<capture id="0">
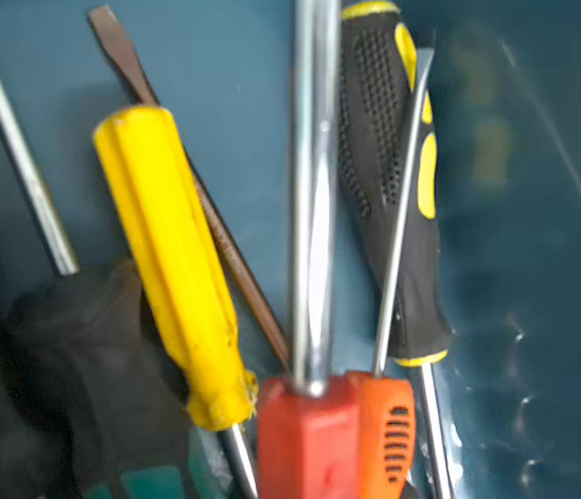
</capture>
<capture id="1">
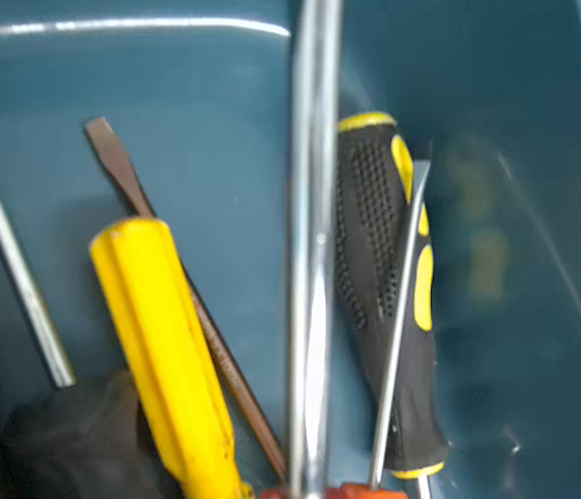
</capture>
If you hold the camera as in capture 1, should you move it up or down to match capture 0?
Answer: down
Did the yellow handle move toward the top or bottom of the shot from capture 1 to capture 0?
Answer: top
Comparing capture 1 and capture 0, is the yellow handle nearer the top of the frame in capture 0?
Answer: yes
